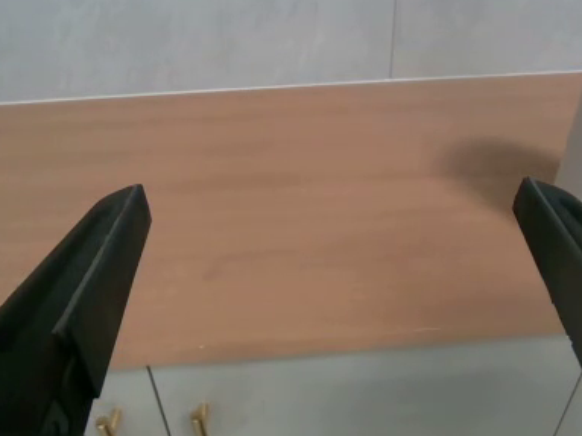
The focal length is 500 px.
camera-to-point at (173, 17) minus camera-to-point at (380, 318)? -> Around 389 mm.
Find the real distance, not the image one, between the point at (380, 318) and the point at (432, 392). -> Around 93 mm.
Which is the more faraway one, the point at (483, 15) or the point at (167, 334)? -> The point at (483, 15).
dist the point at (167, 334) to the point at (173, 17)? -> Around 582 mm.
